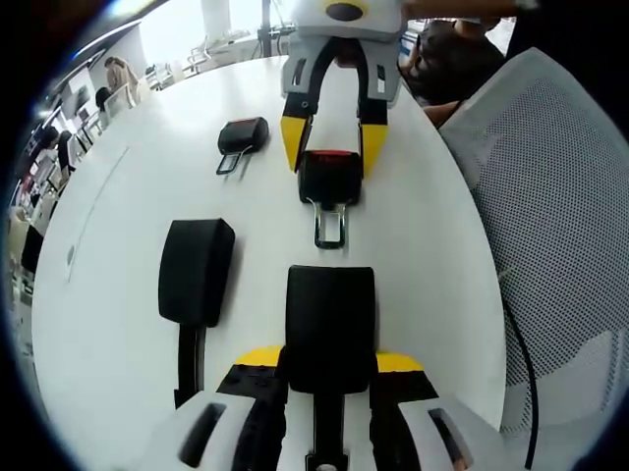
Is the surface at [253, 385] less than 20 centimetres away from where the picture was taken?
Yes.
